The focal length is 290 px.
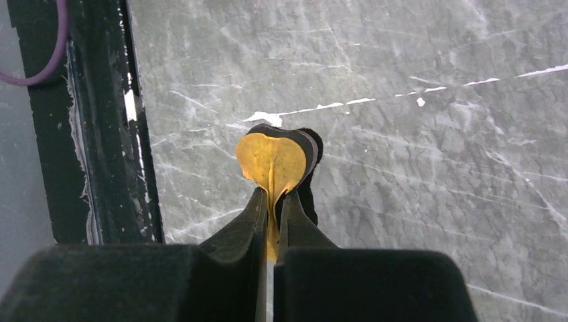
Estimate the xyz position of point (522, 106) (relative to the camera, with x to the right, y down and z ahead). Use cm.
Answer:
(18.7, -4.3, 23.0)

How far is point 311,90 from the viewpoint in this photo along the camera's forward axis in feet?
0.85

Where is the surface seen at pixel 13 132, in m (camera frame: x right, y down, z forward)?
(-0.296, -0.029, 0.309)

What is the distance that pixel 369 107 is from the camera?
0.25 m

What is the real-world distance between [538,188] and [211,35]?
12.19 inches

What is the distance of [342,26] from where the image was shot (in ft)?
0.82

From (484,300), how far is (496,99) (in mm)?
168

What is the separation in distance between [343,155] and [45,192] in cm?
31.3

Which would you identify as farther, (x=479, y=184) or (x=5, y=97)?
(x=5, y=97)

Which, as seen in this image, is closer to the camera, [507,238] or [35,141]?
[507,238]

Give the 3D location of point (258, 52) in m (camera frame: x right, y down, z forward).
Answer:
(-0.028, -0.097, 0.264)

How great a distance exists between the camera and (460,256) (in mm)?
244

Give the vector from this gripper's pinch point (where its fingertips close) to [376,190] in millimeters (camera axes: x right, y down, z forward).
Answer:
(82, 8, 104)

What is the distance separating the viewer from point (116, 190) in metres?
0.29

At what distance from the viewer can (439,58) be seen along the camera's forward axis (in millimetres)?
239

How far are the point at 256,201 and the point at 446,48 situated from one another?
215mm

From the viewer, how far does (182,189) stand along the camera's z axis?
0.932 ft

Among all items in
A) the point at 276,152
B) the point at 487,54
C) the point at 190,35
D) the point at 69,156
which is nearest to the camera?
the point at 276,152

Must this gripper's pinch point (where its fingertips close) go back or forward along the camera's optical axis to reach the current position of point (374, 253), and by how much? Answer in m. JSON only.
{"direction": "back", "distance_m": 0.116}

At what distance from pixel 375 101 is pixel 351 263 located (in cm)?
23.6

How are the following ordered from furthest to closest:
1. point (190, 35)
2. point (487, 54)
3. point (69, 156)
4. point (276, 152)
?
point (69, 156) > point (190, 35) > point (487, 54) > point (276, 152)

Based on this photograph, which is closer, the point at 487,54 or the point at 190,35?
the point at 487,54

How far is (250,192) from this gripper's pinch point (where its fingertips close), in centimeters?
12.8

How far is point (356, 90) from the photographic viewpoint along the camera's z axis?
251 millimetres

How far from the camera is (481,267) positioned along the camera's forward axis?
24.2 centimetres

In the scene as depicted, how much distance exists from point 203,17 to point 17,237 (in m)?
0.31

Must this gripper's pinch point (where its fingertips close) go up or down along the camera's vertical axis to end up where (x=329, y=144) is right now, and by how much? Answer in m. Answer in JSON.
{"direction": "up", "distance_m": 0.032}
